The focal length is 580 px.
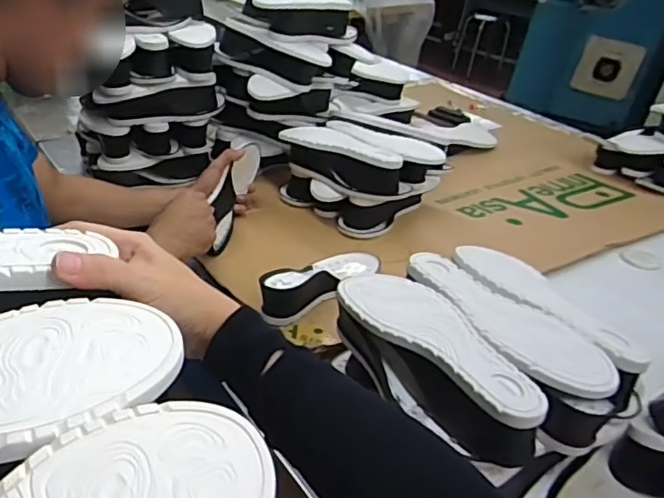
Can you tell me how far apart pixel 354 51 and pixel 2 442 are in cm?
110.9

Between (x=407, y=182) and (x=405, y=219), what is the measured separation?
2.99 inches

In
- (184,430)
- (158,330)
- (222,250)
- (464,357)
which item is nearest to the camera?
(184,430)

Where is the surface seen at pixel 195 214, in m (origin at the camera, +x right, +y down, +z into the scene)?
(-0.193, -0.048, 0.798)

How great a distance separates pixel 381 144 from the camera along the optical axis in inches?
41.15

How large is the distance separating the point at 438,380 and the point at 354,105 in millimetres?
1077

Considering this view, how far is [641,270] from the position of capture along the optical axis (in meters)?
1.06

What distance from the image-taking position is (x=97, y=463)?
8.59 inches

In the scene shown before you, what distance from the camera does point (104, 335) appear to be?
28.4 centimetres

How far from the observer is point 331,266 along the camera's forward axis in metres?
0.90

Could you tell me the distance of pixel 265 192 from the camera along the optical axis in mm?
1133

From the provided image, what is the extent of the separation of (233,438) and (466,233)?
0.93 m

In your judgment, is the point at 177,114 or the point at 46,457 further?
the point at 177,114

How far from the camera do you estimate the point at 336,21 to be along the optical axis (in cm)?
112.6

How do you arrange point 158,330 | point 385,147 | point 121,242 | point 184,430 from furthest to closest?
point 385,147 > point 121,242 > point 158,330 > point 184,430

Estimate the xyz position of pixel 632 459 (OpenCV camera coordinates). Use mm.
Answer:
(302, 218, 646)

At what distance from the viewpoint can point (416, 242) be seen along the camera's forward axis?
1.04 meters

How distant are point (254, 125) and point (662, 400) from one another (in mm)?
809

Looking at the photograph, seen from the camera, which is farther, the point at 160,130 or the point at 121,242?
the point at 160,130

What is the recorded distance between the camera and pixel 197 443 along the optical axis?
0.24m

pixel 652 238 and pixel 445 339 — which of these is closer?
pixel 445 339

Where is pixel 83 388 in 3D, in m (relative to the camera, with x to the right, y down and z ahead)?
(-0.114, 0.064, 0.251)

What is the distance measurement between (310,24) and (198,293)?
0.85m
